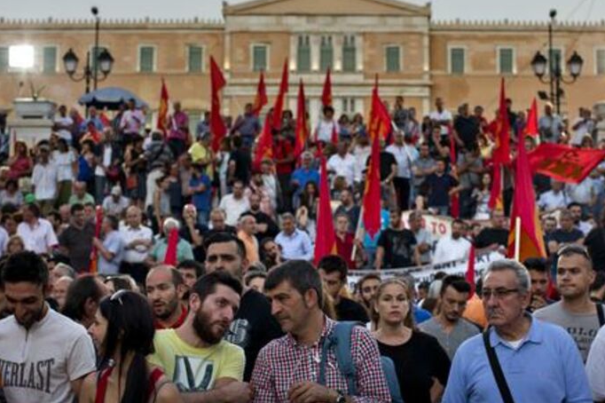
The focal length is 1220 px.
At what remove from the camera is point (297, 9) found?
2983 inches

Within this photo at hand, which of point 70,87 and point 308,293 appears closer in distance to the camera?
point 308,293

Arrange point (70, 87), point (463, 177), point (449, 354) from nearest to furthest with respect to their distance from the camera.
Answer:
point (449, 354), point (463, 177), point (70, 87)

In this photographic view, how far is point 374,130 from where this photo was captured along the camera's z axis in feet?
63.1

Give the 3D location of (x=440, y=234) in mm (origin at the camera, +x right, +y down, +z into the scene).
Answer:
(1864, 449, 16420)

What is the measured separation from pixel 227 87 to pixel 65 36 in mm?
10741

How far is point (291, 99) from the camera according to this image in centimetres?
7046

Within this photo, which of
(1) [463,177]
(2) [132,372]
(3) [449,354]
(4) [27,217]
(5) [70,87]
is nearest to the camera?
(2) [132,372]

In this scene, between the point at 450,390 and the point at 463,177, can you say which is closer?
the point at 450,390

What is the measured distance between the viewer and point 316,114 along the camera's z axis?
7225cm

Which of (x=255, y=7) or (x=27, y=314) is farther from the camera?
(x=255, y=7)

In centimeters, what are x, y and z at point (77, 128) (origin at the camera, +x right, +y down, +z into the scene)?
(-472, -154, 2568)

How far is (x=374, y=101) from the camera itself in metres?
21.0

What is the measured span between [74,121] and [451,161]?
864 cm

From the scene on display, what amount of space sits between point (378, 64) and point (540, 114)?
612 inches

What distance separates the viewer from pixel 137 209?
15.2 meters

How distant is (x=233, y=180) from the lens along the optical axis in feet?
62.4

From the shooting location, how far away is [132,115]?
79.1 feet

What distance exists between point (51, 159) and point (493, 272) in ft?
48.5

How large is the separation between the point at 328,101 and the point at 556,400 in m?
18.8

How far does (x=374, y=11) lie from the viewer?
249 ft

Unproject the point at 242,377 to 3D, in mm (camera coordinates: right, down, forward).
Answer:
(-285, 838, 5800)

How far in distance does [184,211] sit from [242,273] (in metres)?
7.87
